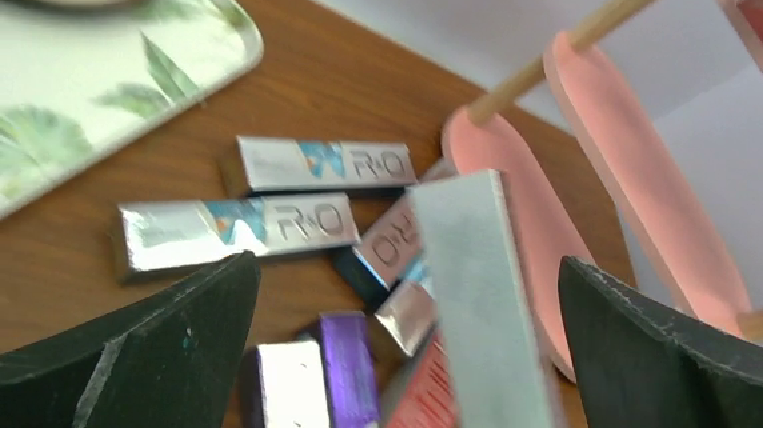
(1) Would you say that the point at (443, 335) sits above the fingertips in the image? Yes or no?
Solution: No.
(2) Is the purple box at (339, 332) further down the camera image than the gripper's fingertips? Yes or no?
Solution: Yes.
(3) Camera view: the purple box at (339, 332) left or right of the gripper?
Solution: Left.
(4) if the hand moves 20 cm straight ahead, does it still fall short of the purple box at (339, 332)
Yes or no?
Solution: No.
